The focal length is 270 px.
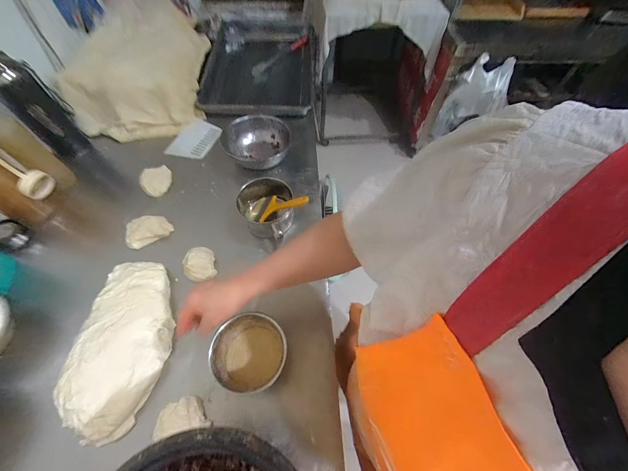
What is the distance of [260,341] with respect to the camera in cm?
54.4

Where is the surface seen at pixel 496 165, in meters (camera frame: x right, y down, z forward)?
(0.120, -0.046, 0.178)

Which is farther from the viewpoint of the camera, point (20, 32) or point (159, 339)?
point (20, 32)

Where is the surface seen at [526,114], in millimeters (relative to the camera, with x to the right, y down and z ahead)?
(142, -81, 181)

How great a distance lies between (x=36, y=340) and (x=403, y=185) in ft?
2.81

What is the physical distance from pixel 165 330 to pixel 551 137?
0.63 meters

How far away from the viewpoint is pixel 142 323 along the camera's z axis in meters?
0.53

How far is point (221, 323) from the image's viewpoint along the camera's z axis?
444mm

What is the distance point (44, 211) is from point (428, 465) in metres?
0.92

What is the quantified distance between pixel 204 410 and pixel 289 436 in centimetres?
16.0

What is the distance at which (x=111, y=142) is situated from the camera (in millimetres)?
798

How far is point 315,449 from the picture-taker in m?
0.47

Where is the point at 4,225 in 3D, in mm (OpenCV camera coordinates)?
(-699, -23, 609)

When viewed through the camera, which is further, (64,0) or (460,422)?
(64,0)

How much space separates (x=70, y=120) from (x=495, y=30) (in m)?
1.51

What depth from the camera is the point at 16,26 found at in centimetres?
71.0

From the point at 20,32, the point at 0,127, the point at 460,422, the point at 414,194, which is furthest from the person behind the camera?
the point at 20,32

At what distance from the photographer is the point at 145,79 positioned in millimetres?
752

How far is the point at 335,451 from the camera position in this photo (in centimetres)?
47.4

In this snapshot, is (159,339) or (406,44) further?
(406,44)

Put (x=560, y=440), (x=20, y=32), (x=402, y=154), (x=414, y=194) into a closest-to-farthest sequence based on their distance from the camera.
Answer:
1. (x=560, y=440)
2. (x=414, y=194)
3. (x=20, y=32)
4. (x=402, y=154)

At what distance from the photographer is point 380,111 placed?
5.382 feet

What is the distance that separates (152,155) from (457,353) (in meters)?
0.93
